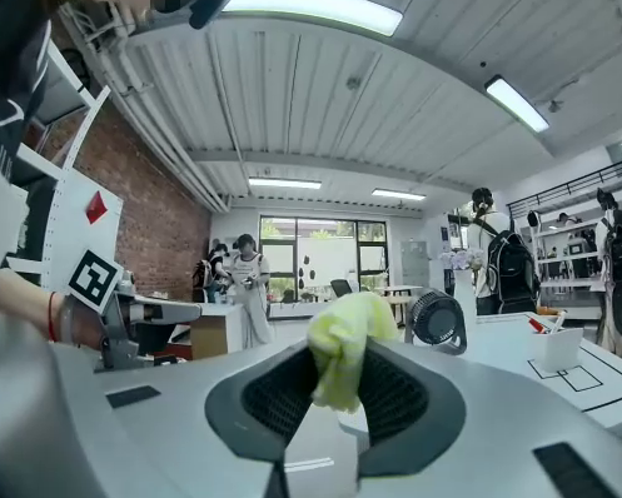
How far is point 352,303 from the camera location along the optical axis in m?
0.101

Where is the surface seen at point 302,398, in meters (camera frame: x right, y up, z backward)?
(-0.007, -0.078, -0.085)

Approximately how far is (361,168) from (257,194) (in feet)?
8.164

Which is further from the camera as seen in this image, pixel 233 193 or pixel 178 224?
pixel 233 193

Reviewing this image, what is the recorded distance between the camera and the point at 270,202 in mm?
4476

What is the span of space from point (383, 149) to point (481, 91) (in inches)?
61.72

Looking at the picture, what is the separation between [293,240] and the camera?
15.178 feet

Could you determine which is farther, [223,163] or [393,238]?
[393,238]

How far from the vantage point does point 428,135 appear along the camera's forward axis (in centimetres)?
205.4

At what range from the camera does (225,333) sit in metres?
1.471

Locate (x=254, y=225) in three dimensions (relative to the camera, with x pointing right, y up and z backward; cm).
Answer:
(-134.6, 54.3, -446.0)

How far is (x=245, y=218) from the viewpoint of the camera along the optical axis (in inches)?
175.18

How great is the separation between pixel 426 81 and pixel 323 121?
1.273 meters

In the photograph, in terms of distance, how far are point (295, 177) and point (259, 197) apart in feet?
4.358

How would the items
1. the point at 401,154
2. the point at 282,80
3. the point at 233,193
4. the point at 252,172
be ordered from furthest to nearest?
the point at 233,193, the point at 252,172, the point at 401,154, the point at 282,80

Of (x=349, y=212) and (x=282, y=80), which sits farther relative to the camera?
(x=349, y=212)

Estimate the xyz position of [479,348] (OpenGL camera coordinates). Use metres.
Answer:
(0.481, -0.302, -0.386)

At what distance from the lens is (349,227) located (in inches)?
186.81

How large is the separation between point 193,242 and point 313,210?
108.51 inches

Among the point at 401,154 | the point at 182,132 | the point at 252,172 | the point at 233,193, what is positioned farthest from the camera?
the point at 233,193

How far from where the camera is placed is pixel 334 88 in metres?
1.580

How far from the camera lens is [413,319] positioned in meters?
0.444

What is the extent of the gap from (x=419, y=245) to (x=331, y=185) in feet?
8.982
